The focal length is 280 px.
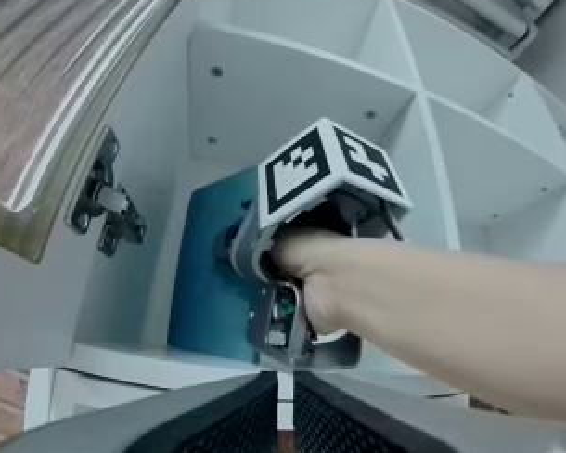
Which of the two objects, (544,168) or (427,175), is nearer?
(427,175)

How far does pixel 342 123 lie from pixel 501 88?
1.740 feet

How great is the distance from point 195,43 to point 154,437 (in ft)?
1.124

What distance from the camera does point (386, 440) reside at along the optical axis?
0.058 m

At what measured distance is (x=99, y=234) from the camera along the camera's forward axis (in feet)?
0.521

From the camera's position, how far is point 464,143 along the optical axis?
14.32 inches

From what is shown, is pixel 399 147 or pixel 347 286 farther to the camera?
pixel 399 147

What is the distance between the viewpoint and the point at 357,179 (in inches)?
6.18

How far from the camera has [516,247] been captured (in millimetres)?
489

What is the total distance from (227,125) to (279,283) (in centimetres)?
28.4

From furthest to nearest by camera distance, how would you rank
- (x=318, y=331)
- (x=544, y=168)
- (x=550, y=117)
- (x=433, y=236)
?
(x=550, y=117) > (x=544, y=168) > (x=433, y=236) > (x=318, y=331)

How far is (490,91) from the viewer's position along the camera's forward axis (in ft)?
1.842

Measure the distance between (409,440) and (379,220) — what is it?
0.160 meters

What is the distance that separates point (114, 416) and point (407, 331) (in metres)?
0.129

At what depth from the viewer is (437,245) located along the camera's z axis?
236 mm

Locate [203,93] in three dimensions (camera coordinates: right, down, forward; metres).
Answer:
(-0.104, -0.171, 0.339)

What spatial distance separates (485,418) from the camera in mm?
60

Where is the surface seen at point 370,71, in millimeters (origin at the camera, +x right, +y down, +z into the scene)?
(99, -181, 294)

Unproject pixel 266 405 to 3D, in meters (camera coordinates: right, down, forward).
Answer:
(-0.007, 0.068, 0.095)

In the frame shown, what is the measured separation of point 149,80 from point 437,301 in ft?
0.804

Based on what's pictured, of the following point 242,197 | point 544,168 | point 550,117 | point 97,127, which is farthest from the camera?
point 550,117

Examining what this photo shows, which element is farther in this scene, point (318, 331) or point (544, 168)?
point (544, 168)

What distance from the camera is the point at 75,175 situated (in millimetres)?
123
